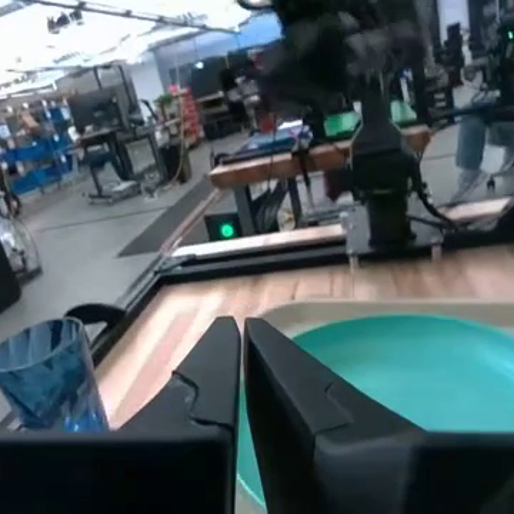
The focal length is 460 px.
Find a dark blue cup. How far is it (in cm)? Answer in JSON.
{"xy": [39, 364], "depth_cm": 38.2}
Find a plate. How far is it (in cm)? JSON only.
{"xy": [454, 373], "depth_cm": 38.2}
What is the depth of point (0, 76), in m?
4.796
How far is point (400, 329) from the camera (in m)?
0.440
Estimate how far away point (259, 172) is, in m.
1.584
